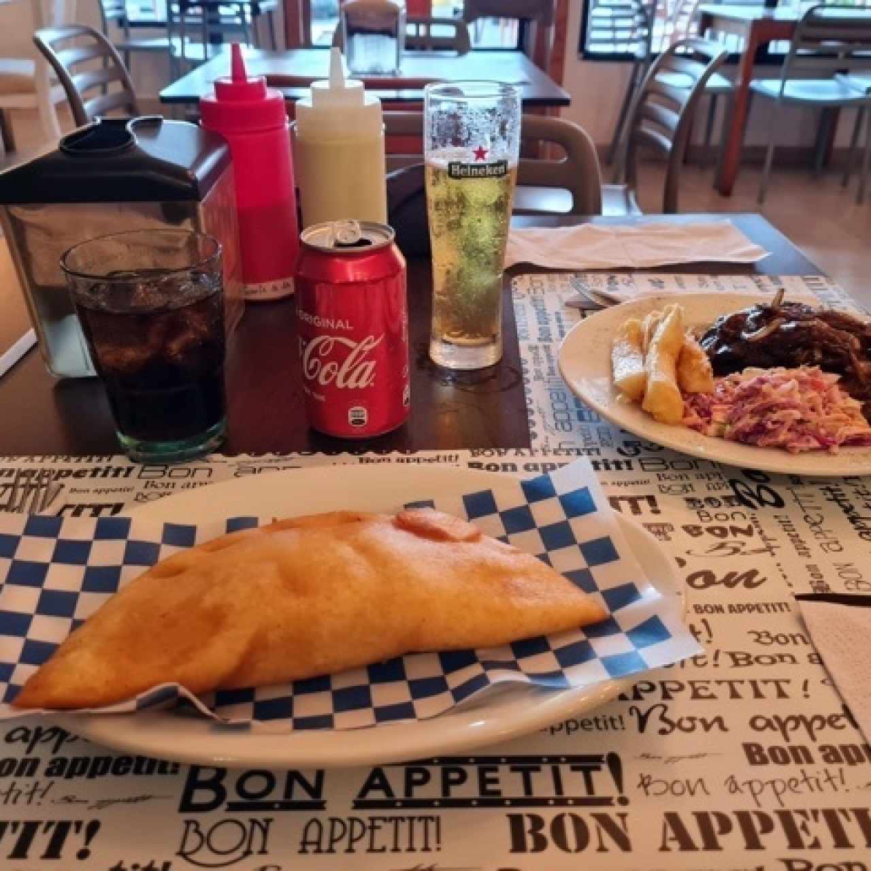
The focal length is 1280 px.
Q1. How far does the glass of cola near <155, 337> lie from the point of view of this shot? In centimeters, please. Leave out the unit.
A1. 68.3

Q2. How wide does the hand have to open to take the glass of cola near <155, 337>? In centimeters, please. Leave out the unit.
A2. 7.4

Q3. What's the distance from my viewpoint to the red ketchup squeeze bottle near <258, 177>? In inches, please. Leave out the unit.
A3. 34.1

